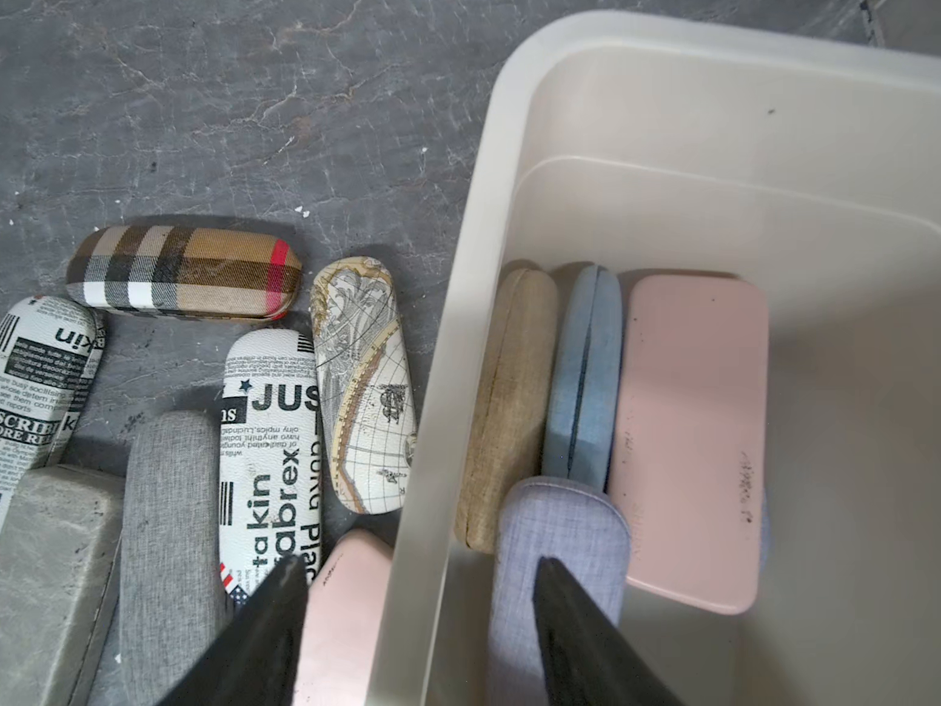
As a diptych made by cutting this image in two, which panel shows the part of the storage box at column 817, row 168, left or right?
right
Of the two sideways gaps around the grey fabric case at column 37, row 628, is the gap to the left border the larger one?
no
